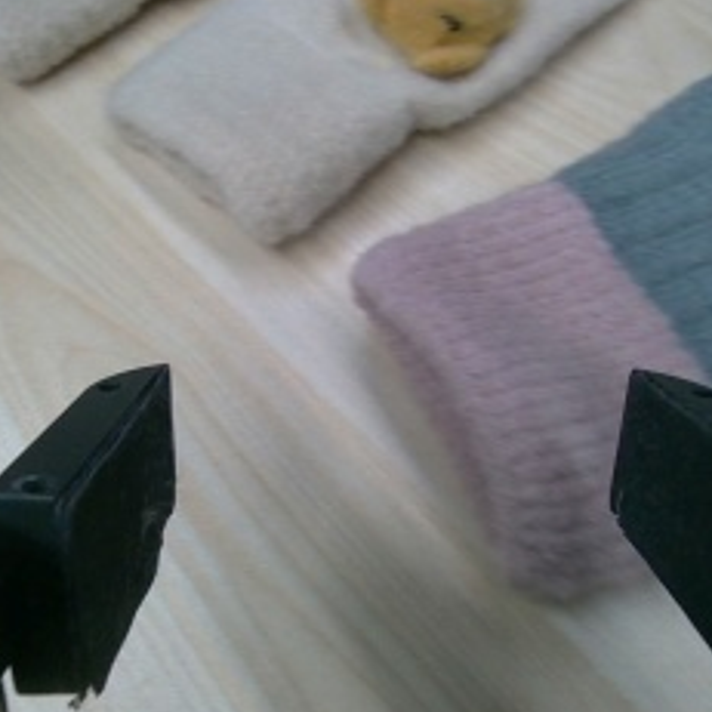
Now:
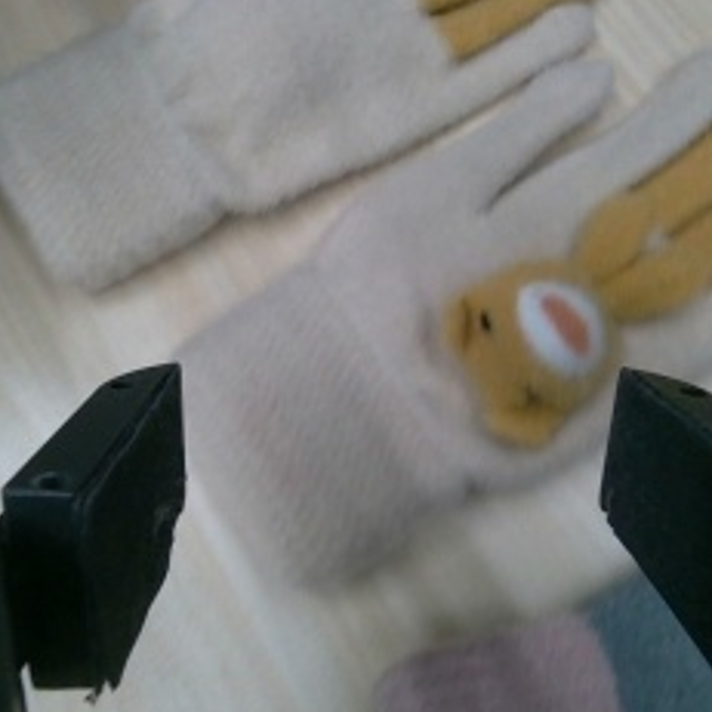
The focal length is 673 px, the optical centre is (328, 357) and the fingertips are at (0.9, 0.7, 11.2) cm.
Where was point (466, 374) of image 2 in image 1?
[387, 39]
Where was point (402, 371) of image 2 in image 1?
[329, 48]
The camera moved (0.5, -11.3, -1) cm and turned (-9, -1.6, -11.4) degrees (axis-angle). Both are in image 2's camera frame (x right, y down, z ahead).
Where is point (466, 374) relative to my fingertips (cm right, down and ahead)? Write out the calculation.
In image 1: (387, 39)
Lens distortion: small
Corrected for the turn = (387, 39) rotated by (9, 1.6, 11.4) degrees = (491, -81)
Parallax in y = -81 - 374 = -455 px
Pixels from centre = -81 - 357 = -438 px
Depth = (focal length * move down - pixels from centre * move ahead) / parallax = (673 * (-11.3) - (-438) * (-1)) / (-455) = (-7604.9 - 438) / (-455) = -8042.9 / (-455) = 17.7 cm
Right of the camera = (x - centre x) * depth / focal length = (466 - 328) * 17.7 / 673 = 3.6 cm
Down from the camera = (y - centre y) * depth / focal length = (374 - 357) * 17.7 / 673 = 0.4 cm
Offset = (right, down, depth) - fingertips = (3.6, 0.4, 17.7) - (0.9, 0.7, 11.2) = (2.7, -0.3, 6.5) cm
Between the fingers? no
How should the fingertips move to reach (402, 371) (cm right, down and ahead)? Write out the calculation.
In image 1: (329, 48)
Lens distortion: small
Corrected for the turn = (329, 48) rotated by (9, 1.6, 11.4) degrees = (427, -82)
Parallax in y = -82 - 371 = -453 px
Pixels from centre = -82 - 357 = -439 px
Depth = (focal length * move down - pixels from centre * move ahead) / parallax = (673 * (-11.3) - (-439) * (-1)) / (-453) = (-7604.9 - 439) / (-453) = -8043.9 / (-453) = 17.8 cm
Right of the camera = (x - centre x) * depth / focal length = (402 - 328) * 17.8 / 673 = 2.0 cm
Down from the camera = (y - centre y) * depth / focal length = (371 - 357) * 17.8 / 673 = 0.4 cm
Offset = (right, down, depth) - fingertips = (2.0, 0.4, 17.8) - (0.9, 0.7, 11.2) = (1.1, -0.3, 6.6) cm
Between the fingers? no
